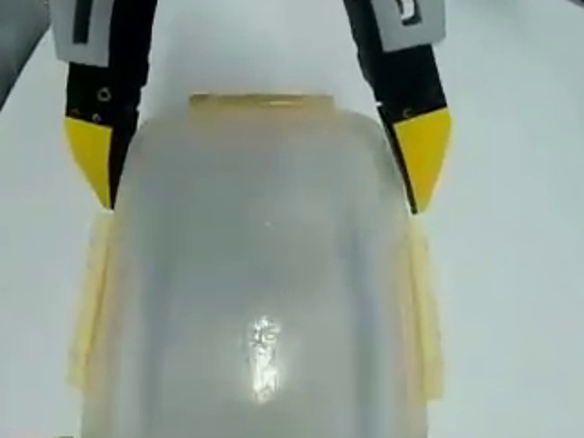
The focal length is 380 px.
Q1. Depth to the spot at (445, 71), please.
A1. roughly 29.9 cm

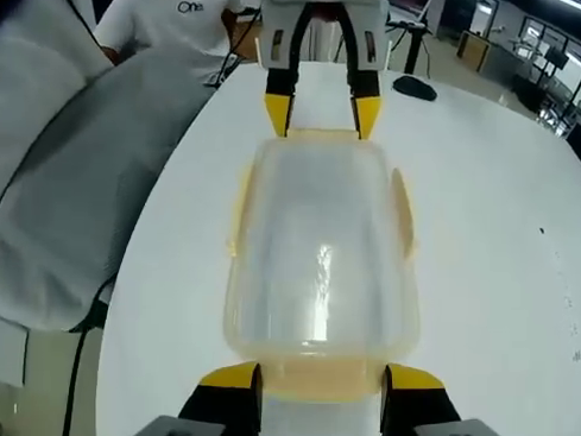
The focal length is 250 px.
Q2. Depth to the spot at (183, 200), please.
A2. roughly 29.6 cm

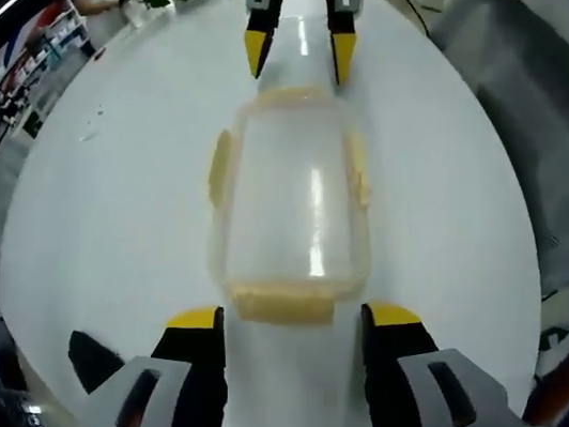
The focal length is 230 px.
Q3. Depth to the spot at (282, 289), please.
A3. roughly 14.7 cm

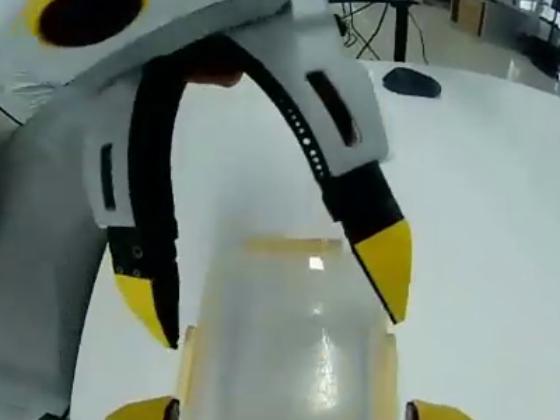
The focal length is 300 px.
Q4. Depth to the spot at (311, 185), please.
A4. roughly 31.9 cm

